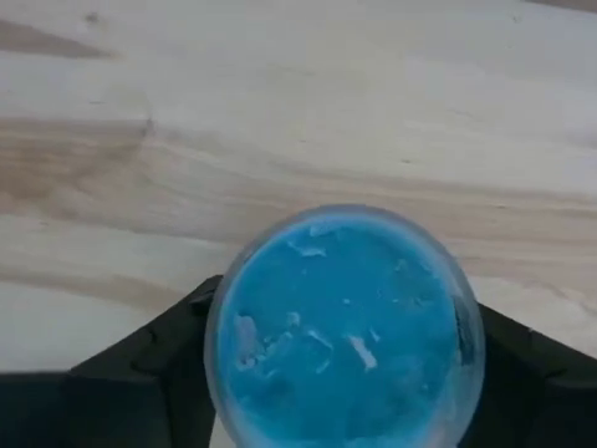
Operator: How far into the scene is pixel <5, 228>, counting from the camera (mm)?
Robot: Close to 110 mm.
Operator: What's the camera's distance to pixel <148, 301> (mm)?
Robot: Somewhere near 113 mm.
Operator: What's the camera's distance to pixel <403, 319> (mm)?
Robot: 77 mm from the camera.
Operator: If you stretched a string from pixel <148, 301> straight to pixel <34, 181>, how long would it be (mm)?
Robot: It's about 47 mm.
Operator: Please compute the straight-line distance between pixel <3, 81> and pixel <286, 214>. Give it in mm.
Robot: They're about 90 mm apart.
